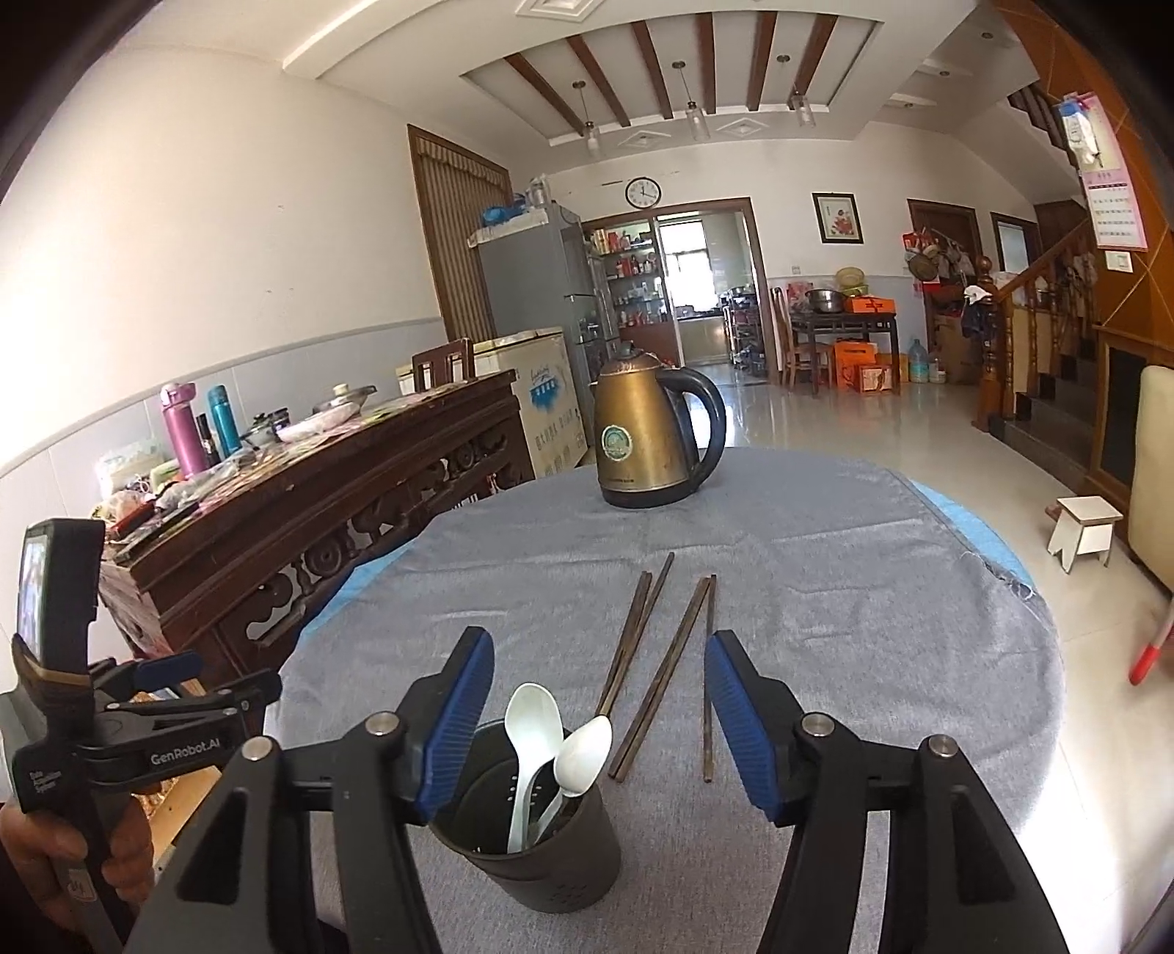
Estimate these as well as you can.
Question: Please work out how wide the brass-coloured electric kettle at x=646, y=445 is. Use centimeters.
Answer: I'd estimate 18.7 cm.

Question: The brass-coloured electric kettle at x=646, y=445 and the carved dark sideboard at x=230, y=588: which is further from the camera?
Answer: Farther: the brass-coloured electric kettle

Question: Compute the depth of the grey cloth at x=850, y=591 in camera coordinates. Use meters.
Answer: Approximately 0.384 m.

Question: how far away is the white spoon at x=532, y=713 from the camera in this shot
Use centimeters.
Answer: It's 18.7 cm away.

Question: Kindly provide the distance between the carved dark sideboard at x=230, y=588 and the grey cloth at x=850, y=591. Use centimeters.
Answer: About 68.1 cm apart.

